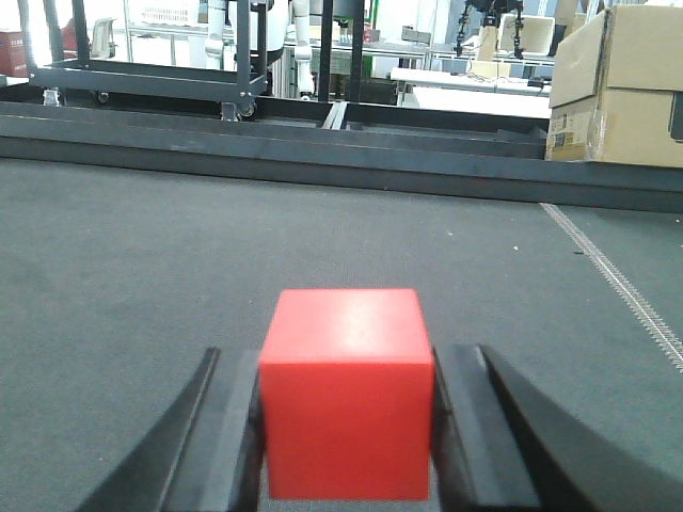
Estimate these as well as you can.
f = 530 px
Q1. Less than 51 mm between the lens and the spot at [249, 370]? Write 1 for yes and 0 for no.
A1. 0

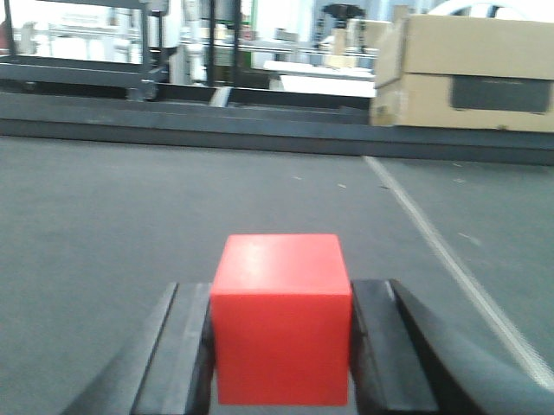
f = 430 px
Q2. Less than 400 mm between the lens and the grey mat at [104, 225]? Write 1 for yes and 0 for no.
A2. 0

